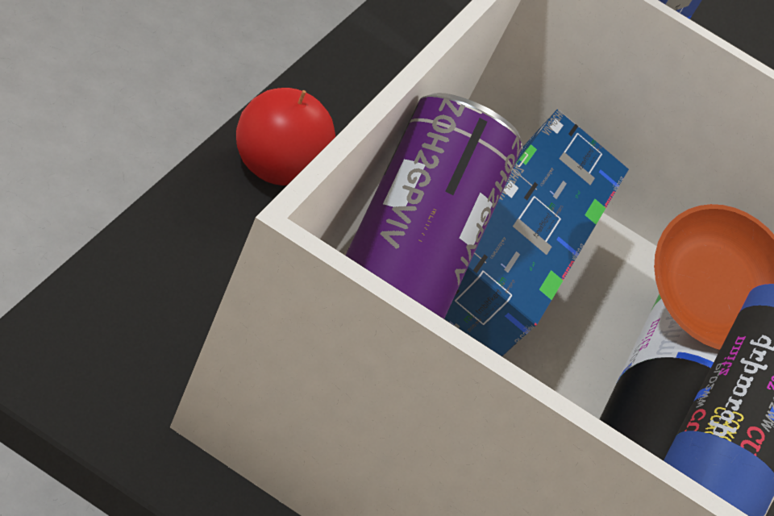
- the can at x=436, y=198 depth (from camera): 0.69 m
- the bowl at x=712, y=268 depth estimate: 0.79 m
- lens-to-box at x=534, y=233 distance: 0.79 m
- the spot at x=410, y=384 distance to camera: 0.59 m
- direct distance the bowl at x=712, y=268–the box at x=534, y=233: 0.11 m
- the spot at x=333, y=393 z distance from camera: 0.62 m
